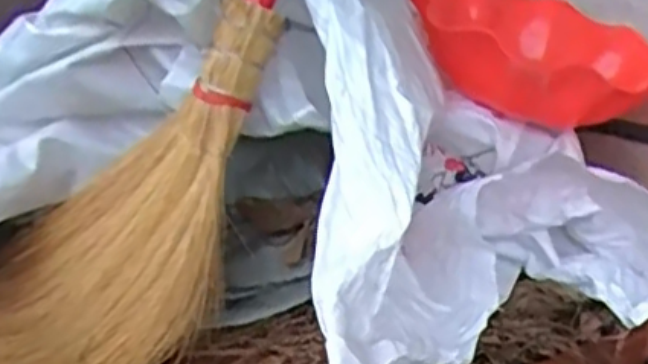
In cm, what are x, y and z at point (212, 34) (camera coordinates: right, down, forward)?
(-8.6, -11.4, 67.9)

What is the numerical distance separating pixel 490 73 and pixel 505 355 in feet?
0.733

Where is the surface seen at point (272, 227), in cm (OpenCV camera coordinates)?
(-4.5, 3.9, 75.4)

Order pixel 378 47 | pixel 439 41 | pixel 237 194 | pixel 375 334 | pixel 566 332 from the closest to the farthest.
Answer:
pixel 375 334
pixel 378 47
pixel 566 332
pixel 439 41
pixel 237 194

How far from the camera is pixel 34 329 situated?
67.0cm

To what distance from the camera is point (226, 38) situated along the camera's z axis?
66.9 centimetres

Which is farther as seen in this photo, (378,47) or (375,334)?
(378,47)

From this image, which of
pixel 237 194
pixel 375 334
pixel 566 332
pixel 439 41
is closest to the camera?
pixel 375 334

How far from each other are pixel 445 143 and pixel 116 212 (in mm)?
275

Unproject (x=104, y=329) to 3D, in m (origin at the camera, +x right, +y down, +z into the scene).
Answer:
(-0.157, 0.106, 0.627)

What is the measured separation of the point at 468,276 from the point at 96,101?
1.170 feet

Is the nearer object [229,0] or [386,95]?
[386,95]

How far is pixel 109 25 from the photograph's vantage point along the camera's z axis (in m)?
0.711

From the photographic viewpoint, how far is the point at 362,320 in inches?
20.40

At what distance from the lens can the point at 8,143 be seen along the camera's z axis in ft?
2.800

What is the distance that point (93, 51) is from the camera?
0.706 meters

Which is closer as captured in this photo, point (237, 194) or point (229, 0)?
point (229, 0)

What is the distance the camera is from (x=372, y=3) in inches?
24.02

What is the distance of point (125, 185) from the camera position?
72.5 cm

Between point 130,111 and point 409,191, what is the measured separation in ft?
1.104

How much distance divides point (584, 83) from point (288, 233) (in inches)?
10.88

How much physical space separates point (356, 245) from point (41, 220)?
1.288 feet

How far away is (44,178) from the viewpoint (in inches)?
31.59
